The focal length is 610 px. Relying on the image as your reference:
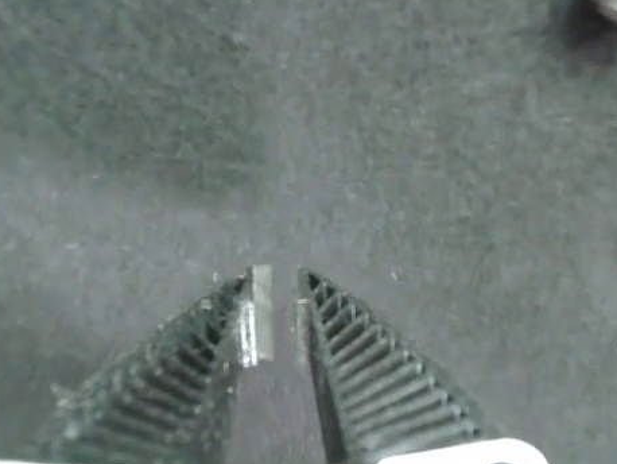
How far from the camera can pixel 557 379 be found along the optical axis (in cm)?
15.9

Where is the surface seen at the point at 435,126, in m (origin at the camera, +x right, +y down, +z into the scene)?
(0.027, -0.022, 0.127)

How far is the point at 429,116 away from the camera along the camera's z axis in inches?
4.96

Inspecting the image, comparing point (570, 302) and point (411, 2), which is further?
point (570, 302)

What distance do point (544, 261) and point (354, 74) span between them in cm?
6.3

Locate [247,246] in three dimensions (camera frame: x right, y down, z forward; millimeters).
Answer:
(-14, 3, 140)

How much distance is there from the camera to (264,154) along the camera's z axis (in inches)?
5.09

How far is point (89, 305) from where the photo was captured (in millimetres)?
146

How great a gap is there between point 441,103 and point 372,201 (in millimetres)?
26

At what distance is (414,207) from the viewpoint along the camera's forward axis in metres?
0.135

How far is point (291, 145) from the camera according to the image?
0.128 m

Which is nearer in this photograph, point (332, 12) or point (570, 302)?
point (332, 12)

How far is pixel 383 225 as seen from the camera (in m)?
0.137

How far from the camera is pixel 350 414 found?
9.1 cm

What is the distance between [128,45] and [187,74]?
1.3 centimetres

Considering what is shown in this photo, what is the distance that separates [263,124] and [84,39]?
0.039 m

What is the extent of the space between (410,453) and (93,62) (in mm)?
93

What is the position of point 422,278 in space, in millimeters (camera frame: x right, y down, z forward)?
(27, 11, 144)

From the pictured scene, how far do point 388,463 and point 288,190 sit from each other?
0.066 m

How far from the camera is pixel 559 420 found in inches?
6.49
